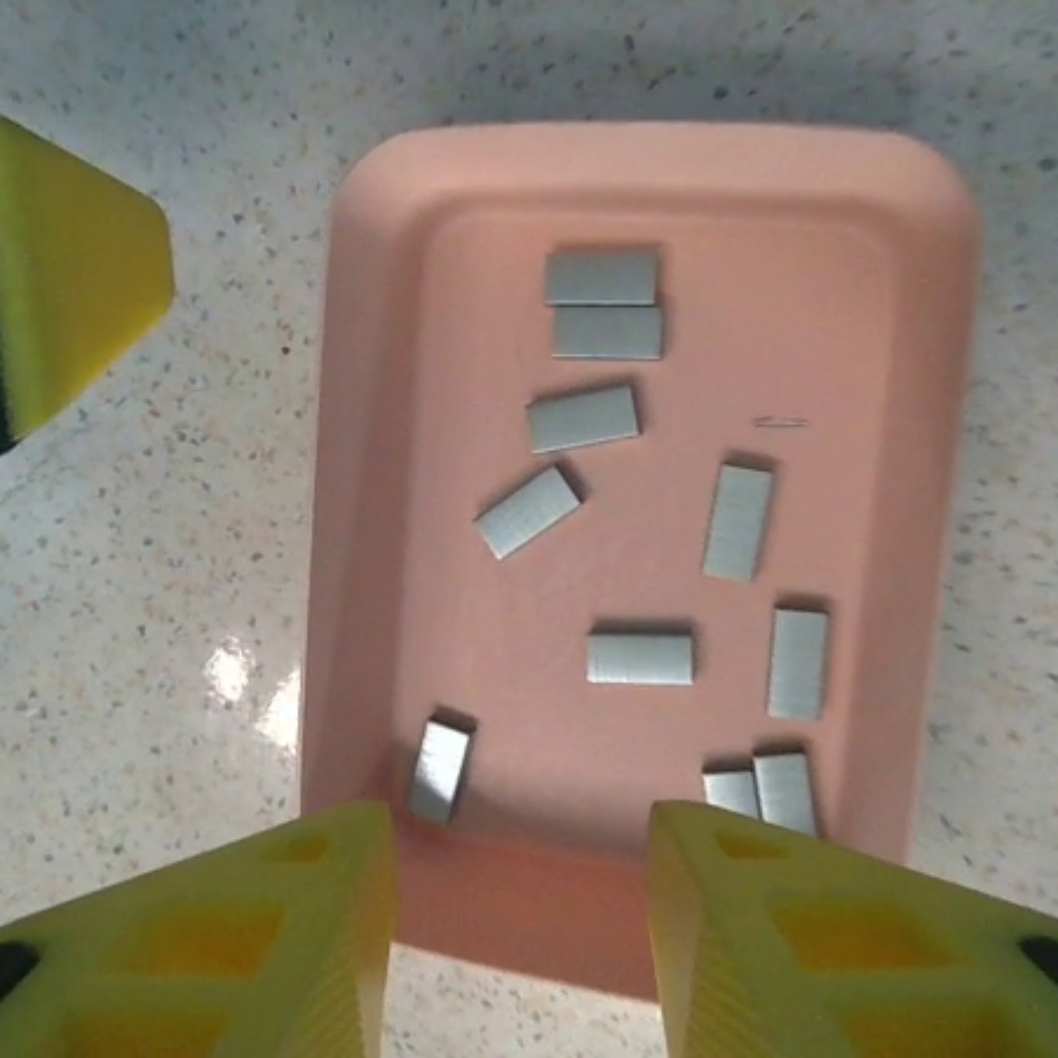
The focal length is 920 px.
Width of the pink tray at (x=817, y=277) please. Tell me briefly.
The pink tray at (x=817, y=277) is approximately 13.3 centimeters in width.
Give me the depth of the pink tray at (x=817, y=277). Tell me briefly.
Seen from the camera, the pink tray at (x=817, y=277) lies at a depth of 21.5 centimeters.
